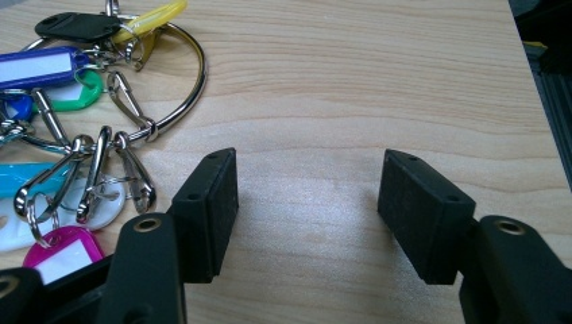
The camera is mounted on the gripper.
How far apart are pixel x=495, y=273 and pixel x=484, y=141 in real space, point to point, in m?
0.092 metres
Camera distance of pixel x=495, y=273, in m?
0.054 metres
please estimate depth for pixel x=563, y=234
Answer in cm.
10.8 centimetres
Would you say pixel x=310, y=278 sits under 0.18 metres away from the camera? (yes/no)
yes
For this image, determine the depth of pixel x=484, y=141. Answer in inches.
5.0 inches
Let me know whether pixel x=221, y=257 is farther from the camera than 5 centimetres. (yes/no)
yes
